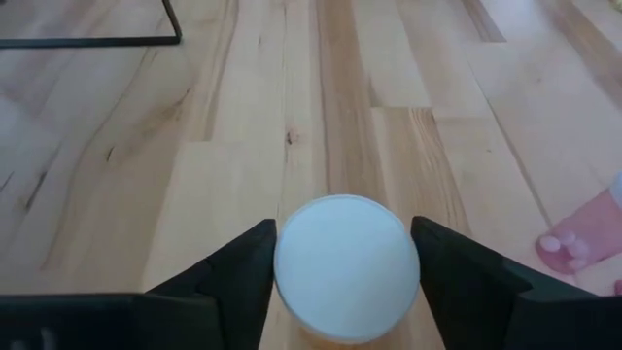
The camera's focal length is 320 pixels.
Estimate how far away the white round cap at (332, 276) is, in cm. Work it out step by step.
Actual size: about 4.3 cm
Edges: (285, 305), (405, 233)
Size in the image = sqrt((405 - 285)^2 + (305 - 233)^2) = 140 px
Depth = focal length * actual size / size in the image = 320 * 4.3 / 140 = 9.8 cm
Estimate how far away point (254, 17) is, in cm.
30.1
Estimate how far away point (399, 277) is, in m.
0.093
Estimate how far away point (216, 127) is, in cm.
21.8
